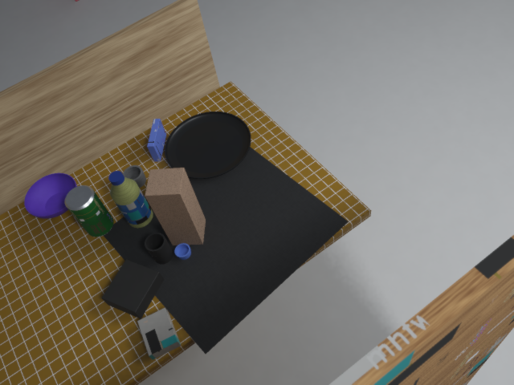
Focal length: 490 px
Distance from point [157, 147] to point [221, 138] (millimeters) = 164
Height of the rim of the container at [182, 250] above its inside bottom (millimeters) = 14
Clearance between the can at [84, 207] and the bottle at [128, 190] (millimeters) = 32
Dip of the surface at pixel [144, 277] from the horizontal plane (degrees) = 0
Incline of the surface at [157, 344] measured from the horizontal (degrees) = 0
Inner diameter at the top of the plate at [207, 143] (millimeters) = 215
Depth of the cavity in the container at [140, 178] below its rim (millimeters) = 28
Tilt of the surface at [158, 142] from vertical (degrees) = 1
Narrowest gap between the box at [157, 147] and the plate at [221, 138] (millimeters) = 12
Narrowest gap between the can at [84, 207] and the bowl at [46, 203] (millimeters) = 47
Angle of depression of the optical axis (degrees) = 54
